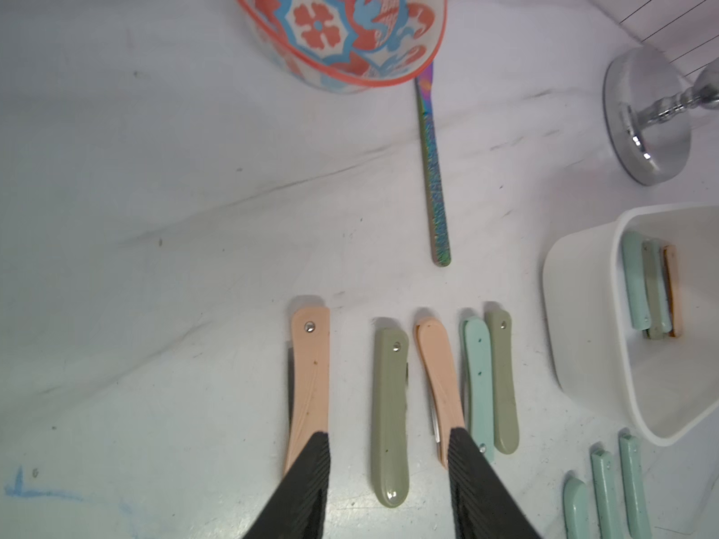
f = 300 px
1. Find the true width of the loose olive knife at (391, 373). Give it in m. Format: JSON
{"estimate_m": 0.021}
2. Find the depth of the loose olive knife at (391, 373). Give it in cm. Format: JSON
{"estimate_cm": 18.6}
